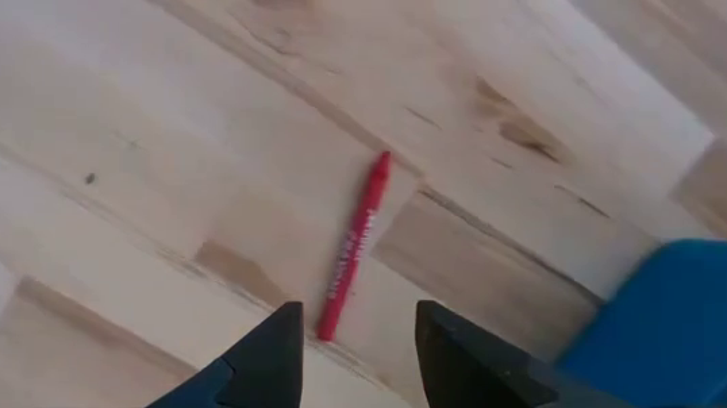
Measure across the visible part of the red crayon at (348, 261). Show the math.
Actual size ≈ 8.8 cm
Opposite edges: (321, 338), (387, 152)
Size in the image = √((387 − 321)² + (338 − 152)²) = 197 px
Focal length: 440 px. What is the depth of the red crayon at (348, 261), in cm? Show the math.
Distance = focal length × actual size ÷ size in the image = 440 × 8.8 ÷ 197 = 19.7 cm
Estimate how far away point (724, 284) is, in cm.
17.5
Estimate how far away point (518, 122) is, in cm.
18.7
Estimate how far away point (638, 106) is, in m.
0.190
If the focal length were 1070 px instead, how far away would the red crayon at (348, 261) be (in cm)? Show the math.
Distance = focal length × actual size ÷ size in the image = 1070 × 8.8 ÷ 197 = 47.8 cm
